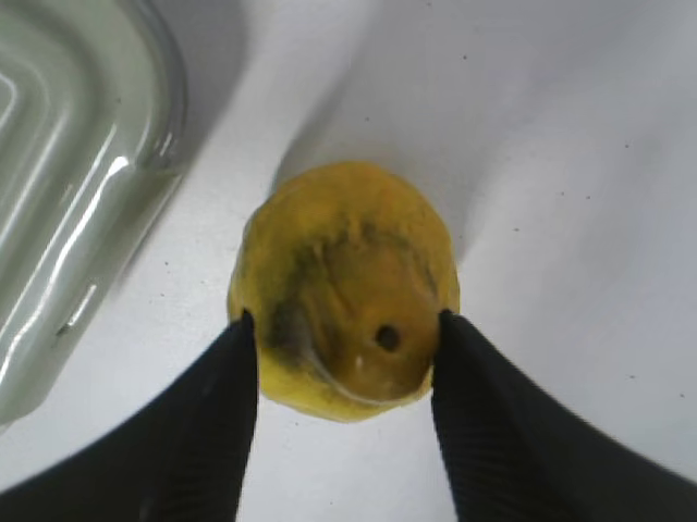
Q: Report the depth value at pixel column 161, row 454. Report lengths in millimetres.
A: It's roughly 70 mm from the lens.
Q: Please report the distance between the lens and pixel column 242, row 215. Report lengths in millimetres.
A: It's about 189 mm away.
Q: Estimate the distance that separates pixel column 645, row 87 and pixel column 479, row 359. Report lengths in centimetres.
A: It's about 12.8 cm.
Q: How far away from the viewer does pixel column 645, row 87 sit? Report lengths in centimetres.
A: It's about 17.4 cm away.
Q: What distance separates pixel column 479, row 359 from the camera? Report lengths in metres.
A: Depth: 0.096 m.
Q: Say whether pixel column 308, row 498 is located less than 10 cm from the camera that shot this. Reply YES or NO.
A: NO
